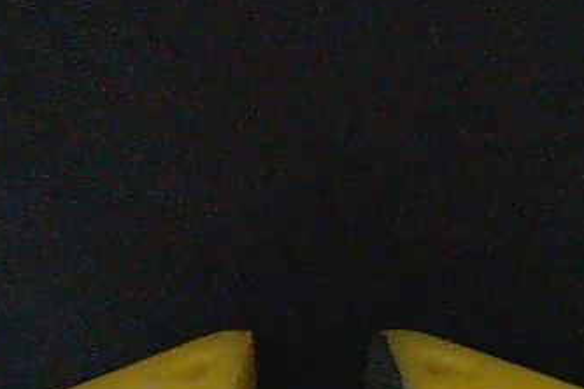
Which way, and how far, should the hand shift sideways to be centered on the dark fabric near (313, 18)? 0.1 centimetres to the left
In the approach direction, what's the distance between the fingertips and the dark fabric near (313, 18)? 1.2 centimetres
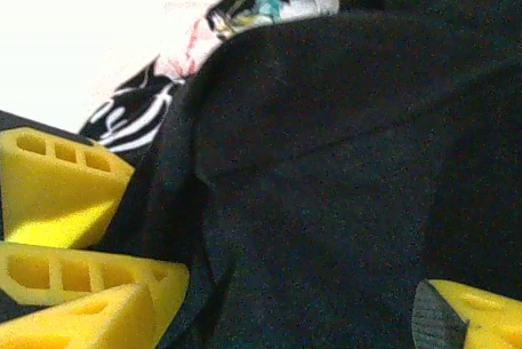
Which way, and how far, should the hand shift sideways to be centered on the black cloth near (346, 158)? 2.0 centimetres to the right
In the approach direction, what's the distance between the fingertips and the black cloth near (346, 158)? 5.2 centimetres
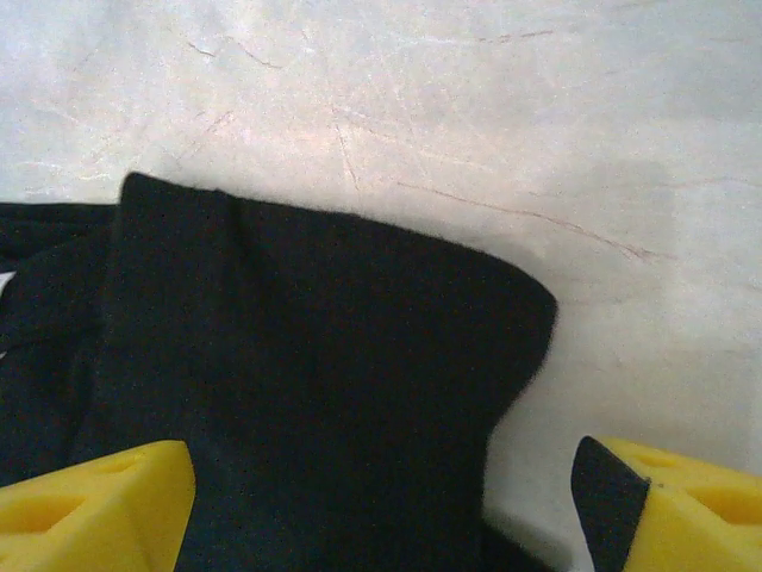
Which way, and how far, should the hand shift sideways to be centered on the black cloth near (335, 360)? 1.1 centimetres to the left
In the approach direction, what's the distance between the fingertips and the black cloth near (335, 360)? 2.4 centimetres
